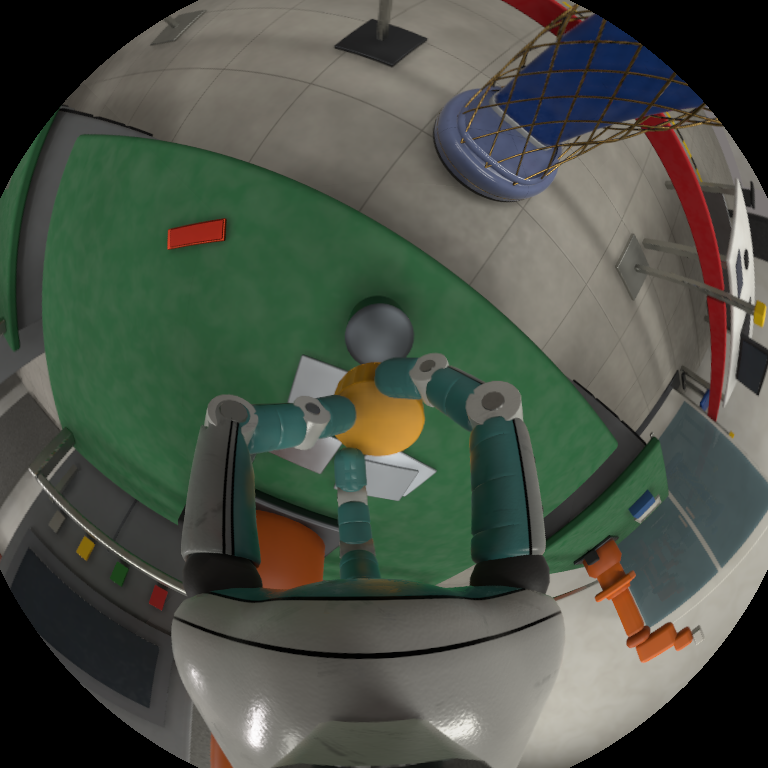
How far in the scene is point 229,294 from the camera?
27.5 centimetres

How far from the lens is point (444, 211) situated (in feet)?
3.055

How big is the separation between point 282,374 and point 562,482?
2.242 feet

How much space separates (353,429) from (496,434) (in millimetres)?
90

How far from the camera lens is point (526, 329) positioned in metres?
1.215

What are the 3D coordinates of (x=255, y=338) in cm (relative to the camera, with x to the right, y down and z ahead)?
(-16.9, -6.0, 30.6)

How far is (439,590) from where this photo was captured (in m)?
0.028

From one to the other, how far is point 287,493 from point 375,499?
175mm

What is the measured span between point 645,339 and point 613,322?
567 millimetres

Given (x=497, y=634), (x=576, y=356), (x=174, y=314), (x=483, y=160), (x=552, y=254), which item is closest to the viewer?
(x=497, y=634)

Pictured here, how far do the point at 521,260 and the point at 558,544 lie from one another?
4.352ft

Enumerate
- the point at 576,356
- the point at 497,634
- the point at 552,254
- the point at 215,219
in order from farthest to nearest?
the point at 576,356 → the point at 552,254 → the point at 215,219 → the point at 497,634

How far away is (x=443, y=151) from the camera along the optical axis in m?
0.719

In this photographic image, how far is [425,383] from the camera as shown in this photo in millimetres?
96

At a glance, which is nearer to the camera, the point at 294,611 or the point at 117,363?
the point at 294,611

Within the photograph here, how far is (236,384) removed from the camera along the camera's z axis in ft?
1.100

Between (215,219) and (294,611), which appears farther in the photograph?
(215,219)

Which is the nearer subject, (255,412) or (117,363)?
(255,412)

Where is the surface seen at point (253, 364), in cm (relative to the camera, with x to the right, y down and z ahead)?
(-18.0, -2.7, 32.3)

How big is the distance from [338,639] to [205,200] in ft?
1.285

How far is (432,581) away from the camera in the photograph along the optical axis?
30.06 inches

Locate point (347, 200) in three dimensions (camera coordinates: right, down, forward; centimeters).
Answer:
(-15.5, -77.7, 89.0)

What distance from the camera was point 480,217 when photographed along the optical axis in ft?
3.094
